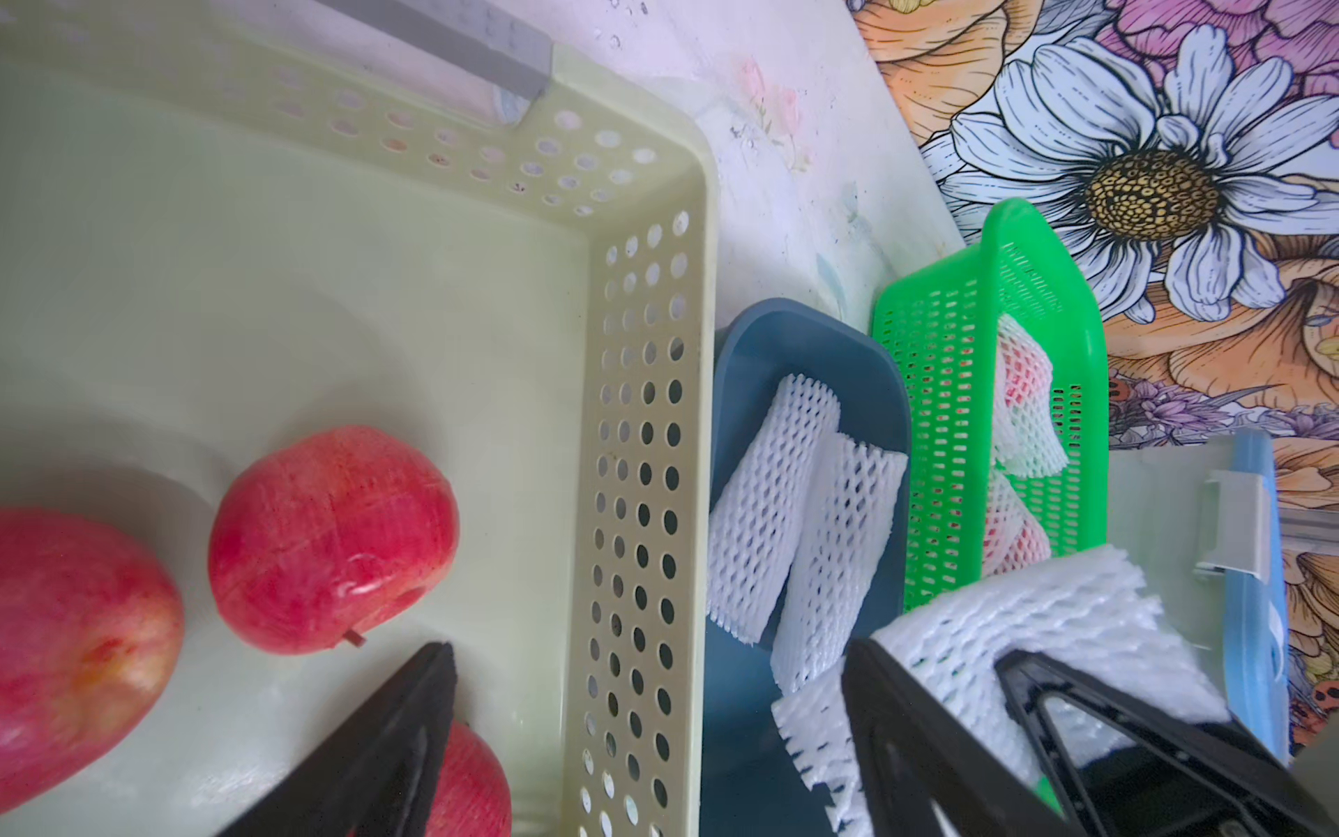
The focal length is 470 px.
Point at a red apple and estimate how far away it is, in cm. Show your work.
Location: (337, 524)
Edges: (265, 457), (388, 619)
Apparent size = √((388 - 265)² + (619 - 457)²) = 203 px
True size ≈ 5.4 cm
Depth = focal length × true size / apparent size = 470 × 5.4 / 203 = 12.5 cm
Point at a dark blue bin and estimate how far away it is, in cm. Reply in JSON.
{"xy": [778, 341], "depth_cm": 26.3}
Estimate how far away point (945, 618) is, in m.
0.166
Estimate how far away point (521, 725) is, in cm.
20.3
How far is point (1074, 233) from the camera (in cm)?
47.7
